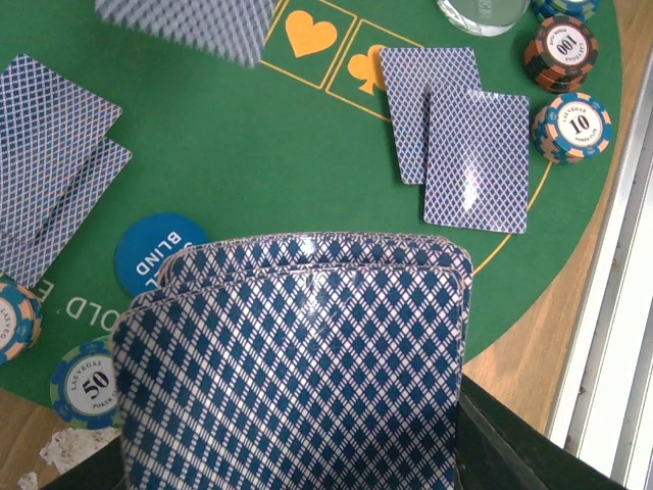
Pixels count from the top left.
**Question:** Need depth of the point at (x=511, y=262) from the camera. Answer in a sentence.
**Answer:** That's 0.229 meters.

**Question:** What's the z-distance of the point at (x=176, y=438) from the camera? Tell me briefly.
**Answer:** Looks like 0.060 meters.

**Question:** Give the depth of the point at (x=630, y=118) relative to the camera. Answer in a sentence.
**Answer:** The point at (x=630, y=118) sits about 0.256 meters away.

